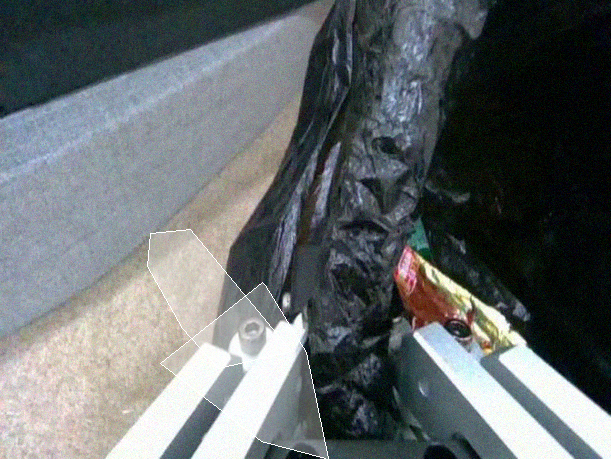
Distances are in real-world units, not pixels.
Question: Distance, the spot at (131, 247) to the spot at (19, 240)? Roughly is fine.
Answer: 0.14m

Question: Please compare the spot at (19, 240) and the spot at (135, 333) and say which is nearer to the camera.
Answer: The spot at (19, 240)

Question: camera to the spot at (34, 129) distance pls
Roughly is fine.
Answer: 0.28m

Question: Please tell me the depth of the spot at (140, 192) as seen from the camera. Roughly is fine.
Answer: 0.39m

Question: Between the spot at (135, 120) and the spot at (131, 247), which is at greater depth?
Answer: The spot at (131, 247)

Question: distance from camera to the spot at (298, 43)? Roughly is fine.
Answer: 0.53m

